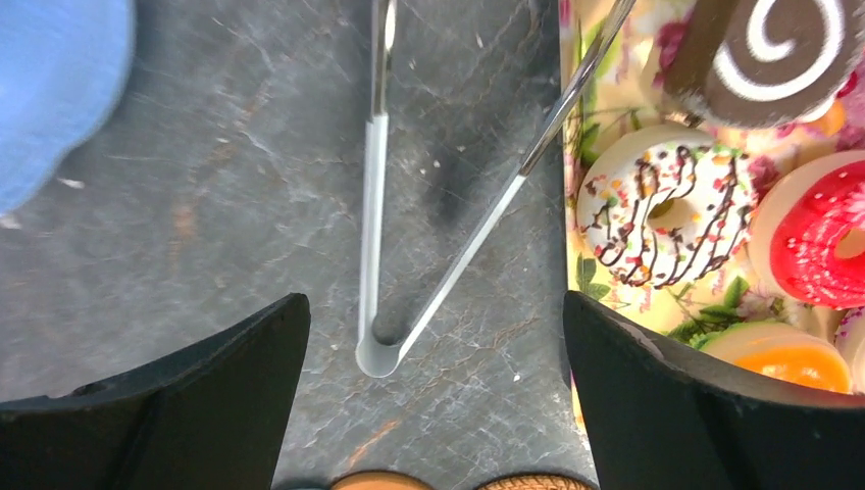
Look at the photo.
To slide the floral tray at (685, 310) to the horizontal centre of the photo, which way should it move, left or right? Left.
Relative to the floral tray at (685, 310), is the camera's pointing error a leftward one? Yes.
